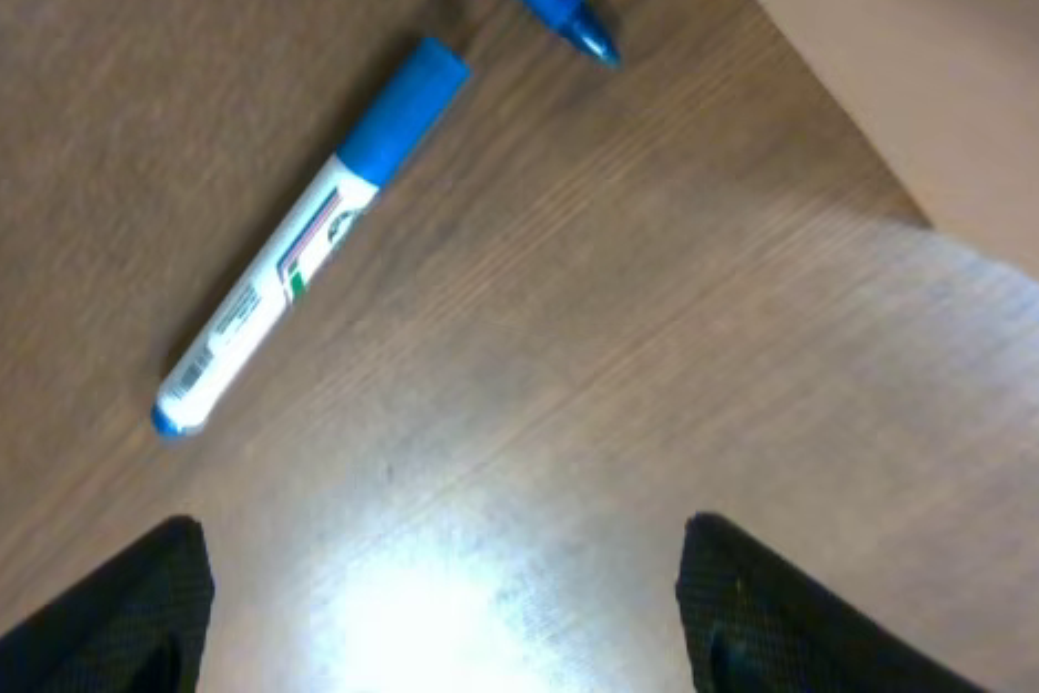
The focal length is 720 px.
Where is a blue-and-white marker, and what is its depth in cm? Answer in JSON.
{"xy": [424, 85], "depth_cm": 17.7}
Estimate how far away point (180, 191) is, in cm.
20.4
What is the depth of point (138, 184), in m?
0.204
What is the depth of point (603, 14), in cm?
18.0
